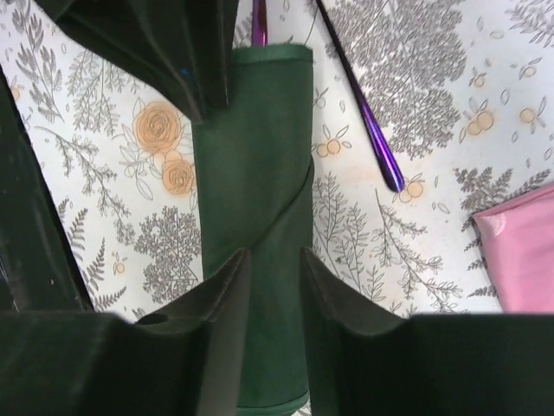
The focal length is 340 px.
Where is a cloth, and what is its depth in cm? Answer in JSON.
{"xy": [253, 158], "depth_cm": 20.8}
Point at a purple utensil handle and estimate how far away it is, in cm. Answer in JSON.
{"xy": [258, 15], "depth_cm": 23.8}
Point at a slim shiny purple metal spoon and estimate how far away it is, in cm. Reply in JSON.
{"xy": [389, 168], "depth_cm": 22.6}
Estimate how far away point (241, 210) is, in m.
0.215
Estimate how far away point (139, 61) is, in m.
0.163
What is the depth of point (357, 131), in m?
0.230
